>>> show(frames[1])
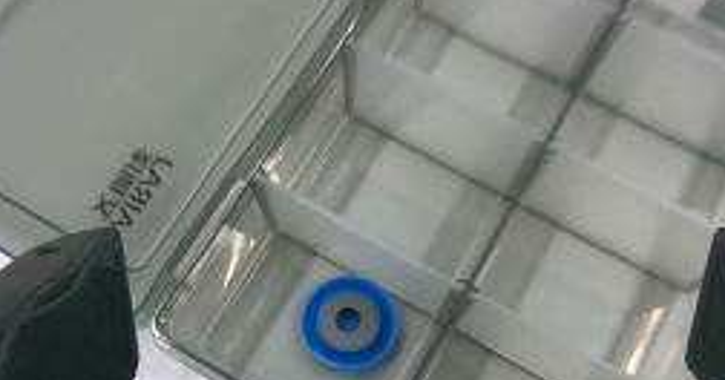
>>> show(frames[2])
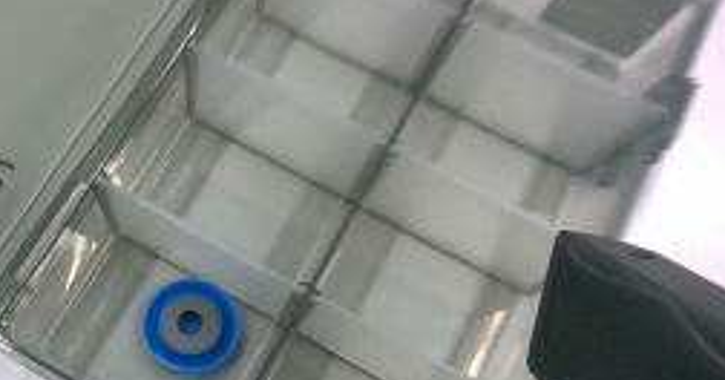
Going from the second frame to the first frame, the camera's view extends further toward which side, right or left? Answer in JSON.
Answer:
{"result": "left"}
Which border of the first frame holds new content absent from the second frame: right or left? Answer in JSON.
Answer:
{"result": "left"}
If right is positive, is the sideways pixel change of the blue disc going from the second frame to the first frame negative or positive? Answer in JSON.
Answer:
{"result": "positive"}
